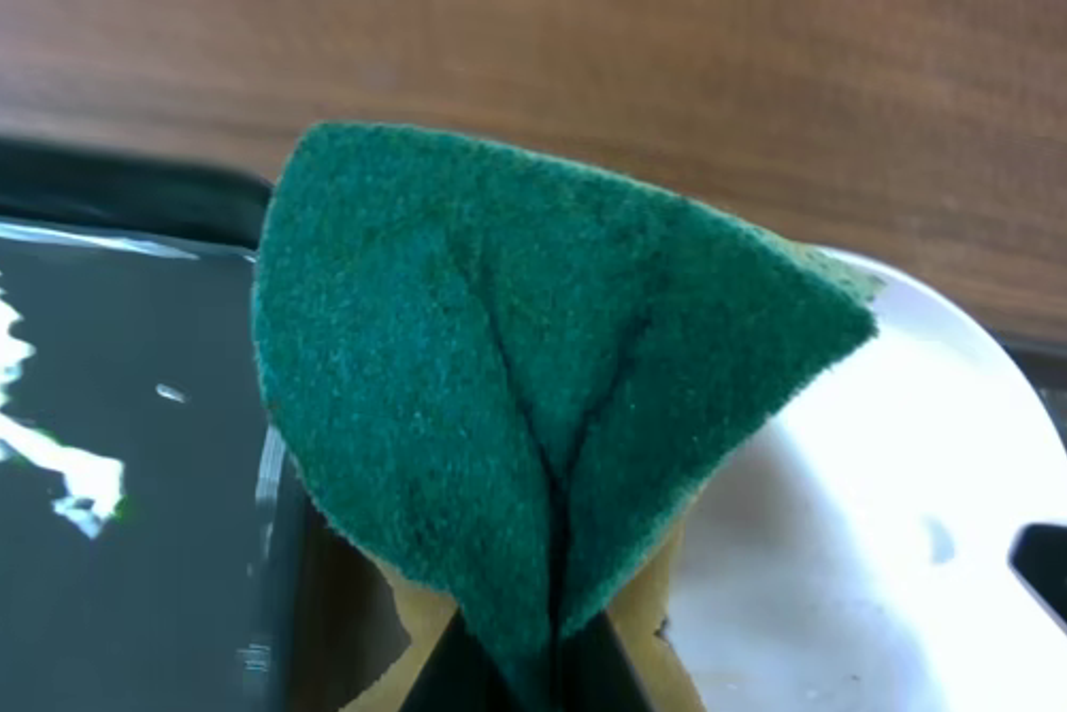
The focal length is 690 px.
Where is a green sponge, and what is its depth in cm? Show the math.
Position in the image: (539, 331)
Endpoints: (342, 531), (633, 181)
Apparent span = √((633 - 342)² + (531 - 181)²) = 455 px
Physical span ≈ 5.3 cm
Depth = focal length · physical span / apparent span = 690 · 5.3 / 455 = 8.0 cm
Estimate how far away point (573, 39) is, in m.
0.228
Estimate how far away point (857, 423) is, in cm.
21.2
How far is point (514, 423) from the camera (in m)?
0.080
